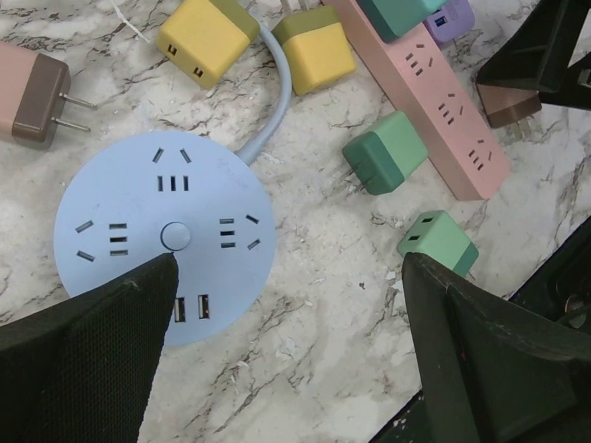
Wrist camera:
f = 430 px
Input: Can you work out the 3D position of the round blue socket hub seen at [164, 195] relative to the camera? Please use x right, y down, z forward and give the numbers in centimeters.
Output: (-7.3, -0.7, 21.6)
Input: Write the position of the pink power strip relative to the camera as x, y, z, in centimeters, using the axes x right, y down, z forward.
Output: (6.9, -9.5, 29.7)
Input: From the gripper camera's point of view, where exactly is the dark teal plug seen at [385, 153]? Please answer with x, y, z in centimeters using the axes x right, y down, z forward.
Output: (4.8, -3.6, 28.3)
